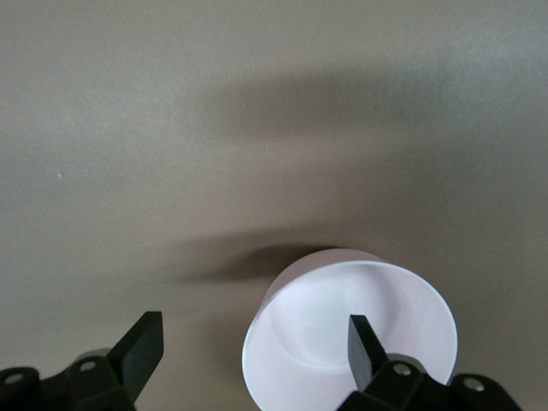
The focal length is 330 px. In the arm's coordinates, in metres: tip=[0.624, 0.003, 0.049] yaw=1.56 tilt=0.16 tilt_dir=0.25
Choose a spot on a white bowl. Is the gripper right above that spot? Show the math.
White bowl: at (295, 366)
Going straight down, the gripper lands at: (256, 327)
Gap right in the picture ≈ 0.025 m
Gap up in the picture ≈ -0.056 m
Picture right, in the arm's axes = (cos(yaw), sin(yaw)) = (cos(1.56), sin(1.56)) = (0.011, 1.000)
Picture up, in the arm's axes = (-sin(yaw), cos(yaw)) = (-1.000, 0.011)
Move = gap right × picture right + gap up × picture up = 0.025 × (0.011, 1.000) + (-0.056) × (-1.000, 0.011) = (0.056, 0.024) m
New position = tip + move = (0.624, 0.003) + (0.056, 0.024) = (0.680, 0.027) m
Distance to move = √(0.056² + 0.024²) = 0.061 m
Lined up (within 0.02 m)? 0.061 ≥ 0.02, so no
